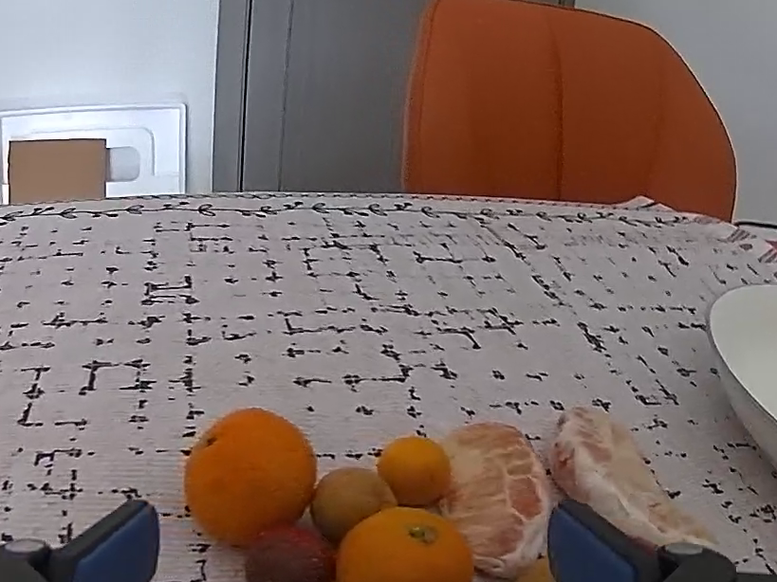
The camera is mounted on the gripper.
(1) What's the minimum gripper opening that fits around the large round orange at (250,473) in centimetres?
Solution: About 4.2 cm
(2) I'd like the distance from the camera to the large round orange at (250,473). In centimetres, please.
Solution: About 20.3 cm
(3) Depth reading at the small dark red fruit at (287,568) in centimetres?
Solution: About 19.0 cm
